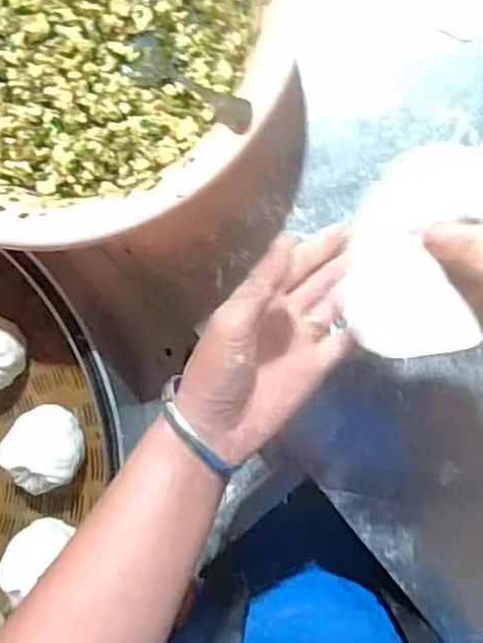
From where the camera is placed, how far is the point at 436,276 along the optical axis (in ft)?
1.121

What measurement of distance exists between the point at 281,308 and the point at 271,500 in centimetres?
28.7

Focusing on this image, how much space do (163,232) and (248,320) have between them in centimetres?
23.8

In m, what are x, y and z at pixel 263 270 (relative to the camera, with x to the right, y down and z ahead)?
(0.010, -0.027, 0.326)

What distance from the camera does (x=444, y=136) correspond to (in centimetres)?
51.3

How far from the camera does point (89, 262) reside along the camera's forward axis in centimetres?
60.2

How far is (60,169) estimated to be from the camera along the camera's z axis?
1.566 feet

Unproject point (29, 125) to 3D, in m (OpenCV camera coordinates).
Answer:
(-0.166, -0.154, 0.475)

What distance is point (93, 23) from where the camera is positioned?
0.486 m

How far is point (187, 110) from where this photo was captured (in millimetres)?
477

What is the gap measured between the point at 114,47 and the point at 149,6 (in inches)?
1.82

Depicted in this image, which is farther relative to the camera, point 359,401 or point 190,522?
point 359,401

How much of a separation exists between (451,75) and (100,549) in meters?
0.427

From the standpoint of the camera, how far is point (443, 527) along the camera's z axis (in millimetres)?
543

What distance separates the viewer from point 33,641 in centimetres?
32.2

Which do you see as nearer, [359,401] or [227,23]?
[227,23]

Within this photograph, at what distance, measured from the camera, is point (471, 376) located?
530mm

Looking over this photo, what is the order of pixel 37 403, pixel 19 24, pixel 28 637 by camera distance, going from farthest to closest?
pixel 37 403, pixel 19 24, pixel 28 637

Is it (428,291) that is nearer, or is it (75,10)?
(428,291)

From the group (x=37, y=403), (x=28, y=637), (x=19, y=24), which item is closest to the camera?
(x=28, y=637)

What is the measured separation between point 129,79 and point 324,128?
16.6 cm

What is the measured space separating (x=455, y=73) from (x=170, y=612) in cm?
43.1

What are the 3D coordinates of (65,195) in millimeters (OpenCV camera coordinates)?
(-138, -99, 483)
